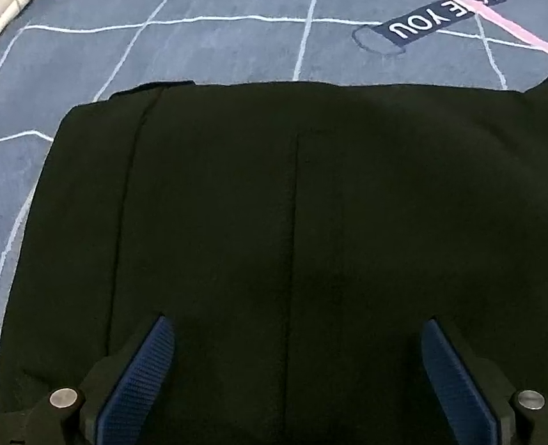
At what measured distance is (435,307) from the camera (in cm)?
11.8

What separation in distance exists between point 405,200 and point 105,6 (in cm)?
30.9

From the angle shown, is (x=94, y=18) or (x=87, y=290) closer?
(x=87, y=290)

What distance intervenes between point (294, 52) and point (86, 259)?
172 millimetres

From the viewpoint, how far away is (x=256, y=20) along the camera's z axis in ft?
0.818

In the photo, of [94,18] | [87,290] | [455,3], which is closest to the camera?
[87,290]

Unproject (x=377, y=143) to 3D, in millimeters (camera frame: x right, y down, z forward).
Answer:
(41, -31, 149)

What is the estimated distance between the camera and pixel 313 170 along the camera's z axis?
144mm

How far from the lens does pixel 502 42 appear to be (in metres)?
0.224

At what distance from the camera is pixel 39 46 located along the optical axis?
0.265 m

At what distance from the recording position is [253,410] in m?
0.108

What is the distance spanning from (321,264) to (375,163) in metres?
0.046

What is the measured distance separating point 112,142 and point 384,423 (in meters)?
0.146

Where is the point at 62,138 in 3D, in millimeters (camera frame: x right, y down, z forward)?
(-96, -37, 157)

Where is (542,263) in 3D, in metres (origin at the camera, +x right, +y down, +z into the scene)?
(0.099, 0.016, 0.121)

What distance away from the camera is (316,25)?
0.241 m

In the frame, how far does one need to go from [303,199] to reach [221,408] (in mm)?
76

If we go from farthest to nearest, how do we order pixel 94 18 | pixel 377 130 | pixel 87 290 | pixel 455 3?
1. pixel 94 18
2. pixel 455 3
3. pixel 377 130
4. pixel 87 290

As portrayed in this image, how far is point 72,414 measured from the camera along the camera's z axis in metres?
0.066

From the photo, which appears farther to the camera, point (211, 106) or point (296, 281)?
point (211, 106)

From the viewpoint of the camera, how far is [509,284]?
119 mm

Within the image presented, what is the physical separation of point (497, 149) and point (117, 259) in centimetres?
16.2

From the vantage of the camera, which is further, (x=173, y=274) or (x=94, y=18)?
(x=94, y=18)
